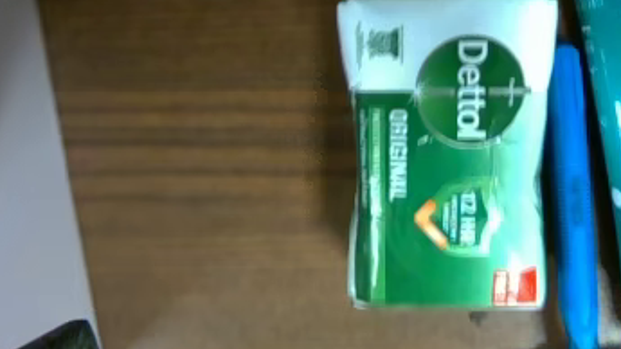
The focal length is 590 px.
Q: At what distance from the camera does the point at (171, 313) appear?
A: Somewhere near 0.208 meters.
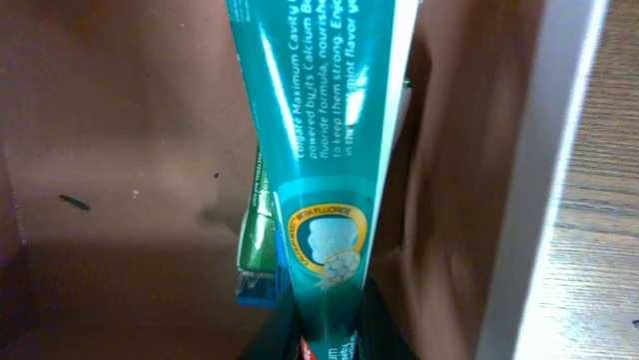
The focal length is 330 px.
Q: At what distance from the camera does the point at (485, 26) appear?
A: Somewhere near 0.134 meters.
